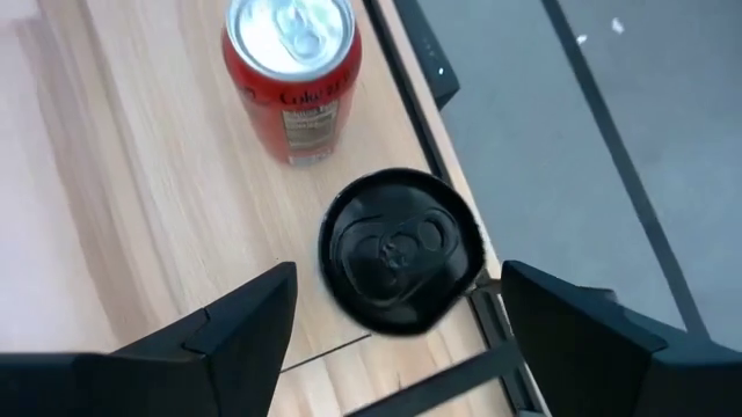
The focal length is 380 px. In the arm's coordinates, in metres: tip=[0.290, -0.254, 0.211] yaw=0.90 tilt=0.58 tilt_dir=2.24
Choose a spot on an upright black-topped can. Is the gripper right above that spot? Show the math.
Upright black-topped can: at (399, 250)
Spot straight below the gripper: (395, 276)
Offset right in the image ≈ 0.001 m
Offset up in the image ≈ 0.008 m
Image right, in the arm's axes = (cos(yaw), sin(yaw)) = (cos(0.90), sin(0.90)) = (0.622, 0.783)
Image up, in the arm's axes = (-sin(yaw), cos(yaw)) = (-0.783, 0.622)
Move = offset right · image right + offset up · image up = 0.001 · (0.622, 0.783) + 0.008 · (-0.783, 0.622) = (-0.006, 0.006) m
Goal = tip + move = (0.290, -0.254) + (-0.006, 0.006) = (0.284, -0.248) m
Length of the move = √((-0.006)² + 0.006²) = 0.008 m
Lined up (within 0.02 m)? 0.008 < 0.02, so yes
